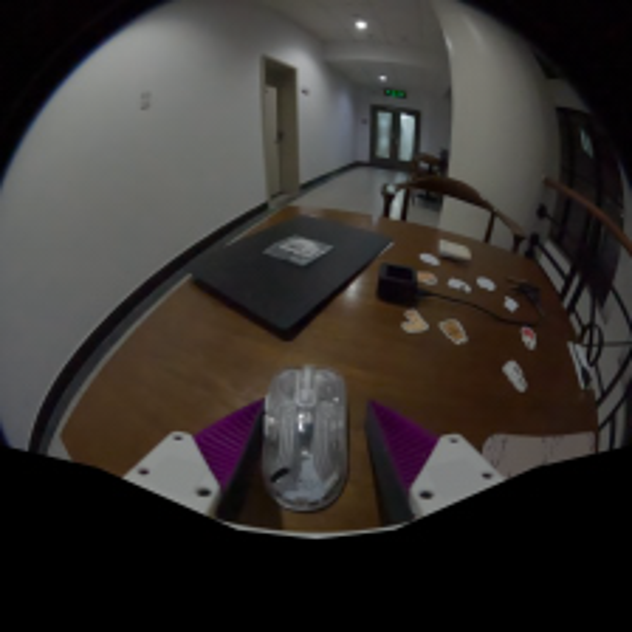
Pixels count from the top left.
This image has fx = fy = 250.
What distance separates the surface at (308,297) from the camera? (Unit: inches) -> Depth: 12.1 inches.
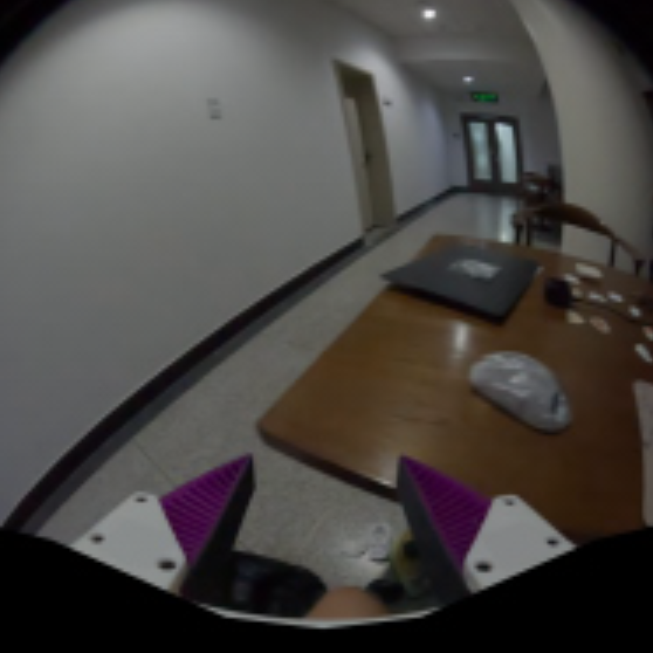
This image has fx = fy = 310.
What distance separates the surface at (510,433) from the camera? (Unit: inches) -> Depth: 9.5 inches.
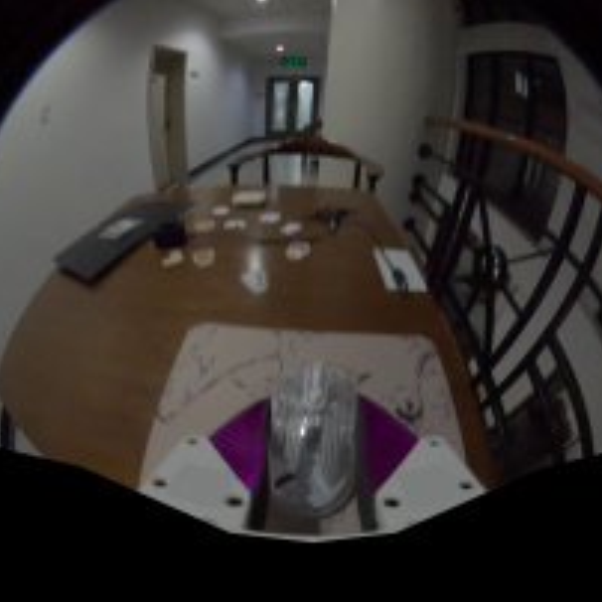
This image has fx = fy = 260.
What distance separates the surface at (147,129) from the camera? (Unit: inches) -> Depth: 79.4 inches.
